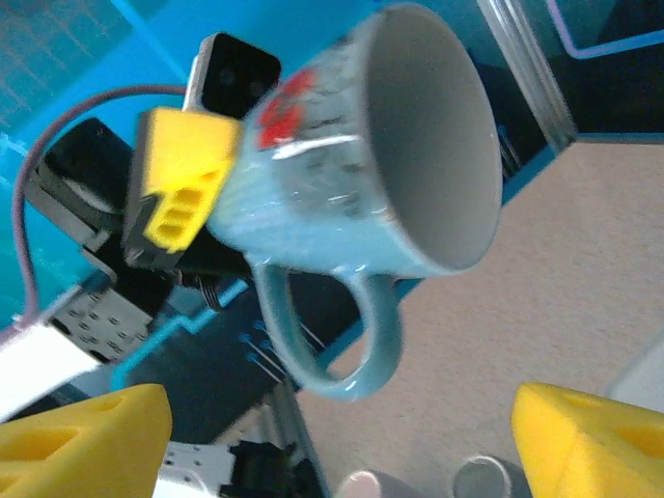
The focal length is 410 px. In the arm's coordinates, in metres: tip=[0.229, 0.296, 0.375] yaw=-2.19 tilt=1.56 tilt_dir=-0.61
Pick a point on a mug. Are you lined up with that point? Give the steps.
Mug: pixel (365, 181)
Spot straight below the gripper: below the image
Gap right in the image ≈ 0.031 m
Gap up in the image ≈ 0.028 m
Image right, in the arm's axes = (cos(yaw), sin(yaw)) = (cos(-2.19), sin(-2.19)) = (-0.580, -0.814)
Image up, in the arm's axes = (-sin(yaw), cos(yaw)) = (0.814, -0.580)
Move = gap right × image right + gap up × image up = 0.031 × (-0.580, -0.814) + 0.028 × (0.814, -0.580) = (0.005, -0.041) m
Goal = tip + move = (0.229, 0.296) + (0.005, -0.041) = (0.234, 0.255) m
Distance to move = √(0.005² + (-0.041)²) = 0.041 m
Lined up (within 0.02 m)? 0.041 ≥ 0.02, so no
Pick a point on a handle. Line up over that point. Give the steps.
Handle: pixel (371, 291)
Spot straight below the gripper: below the image
Gap right in the image ≈ 0.012 m
Gap up in the image ≈ 0.037 m
Image right, in the arm's axes = (cos(yaw), sin(yaw)) = (cos(-2.19), sin(-2.19)) = (-0.580, -0.814)
Image up, in the arm's axes = (-sin(yaw), cos(yaw)) = (0.814, -0.580)
Move = gap right × image right + gap up × image up = 0.012 × (-0.580, -0.814) + 0.037 × (0.814, -0.580) = (0.023, -0.031) m
Goal = tip + move = (0.229, 0.296) + (0.023, -0.031) = (0.252, 0.265) m
Distance to move = √(0.023² + (-0.031)²) = 0.039 m
Lined up before moving (within 0.02 m)? 0.039 ≥ 0.02, so no
